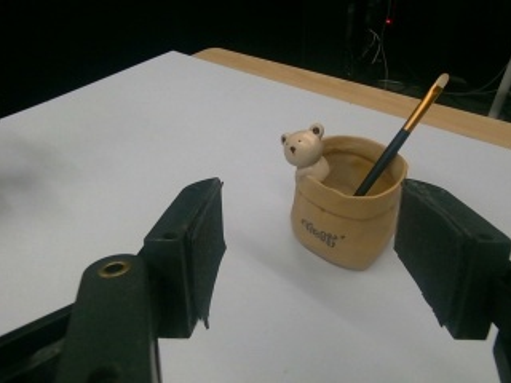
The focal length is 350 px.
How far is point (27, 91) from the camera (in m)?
0.94
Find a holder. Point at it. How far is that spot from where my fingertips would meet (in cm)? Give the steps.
Where the fingertips would meet: pixel (307, 211), depth ≈ 11.2 cm
Holder: pixel (347, 211), depth ≈ 22.8 cm
Ahead = object depth − fingertip depth = 22.8 − 11.2 = 11.6 cm
Right of the fingertips ≈ 3.5 cm
Down from the fingertips ≈ 0.7 cm
Straight-line distance = √(ahead² + right² + down²) = √(11.6² + 3.5² + 0.7²) = 12.1 cm
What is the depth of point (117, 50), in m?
1.08
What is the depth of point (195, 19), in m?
1.26
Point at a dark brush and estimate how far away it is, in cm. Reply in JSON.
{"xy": [398, 138], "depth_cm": 24.3}
